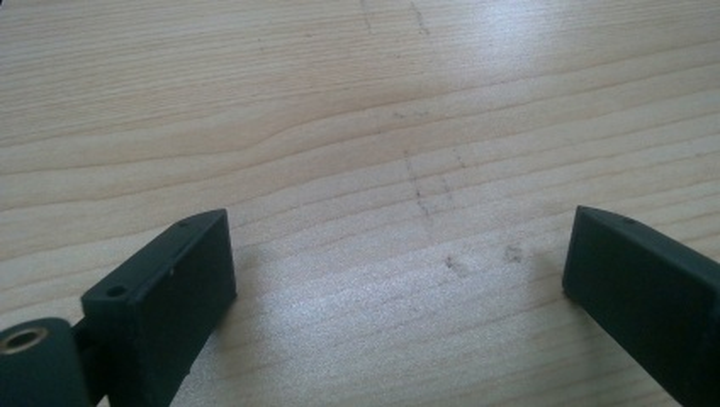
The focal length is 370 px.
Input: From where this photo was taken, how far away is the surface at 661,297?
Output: 6.4 cm.
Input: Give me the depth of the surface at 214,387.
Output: 9.1 cm.
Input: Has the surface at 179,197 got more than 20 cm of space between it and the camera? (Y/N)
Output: N.
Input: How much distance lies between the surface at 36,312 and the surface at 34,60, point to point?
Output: 10.2 cm.
